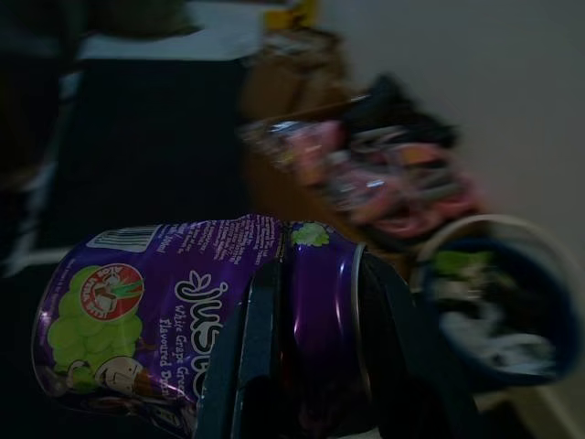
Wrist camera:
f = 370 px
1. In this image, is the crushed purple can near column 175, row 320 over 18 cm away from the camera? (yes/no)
no
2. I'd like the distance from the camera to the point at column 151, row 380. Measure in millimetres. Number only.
94
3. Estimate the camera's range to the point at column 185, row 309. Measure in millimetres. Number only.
102
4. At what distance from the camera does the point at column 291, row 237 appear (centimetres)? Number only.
11.1
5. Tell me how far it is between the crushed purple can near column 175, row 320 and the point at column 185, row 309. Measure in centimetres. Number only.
0.4
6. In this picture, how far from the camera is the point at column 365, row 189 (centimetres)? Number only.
83.5
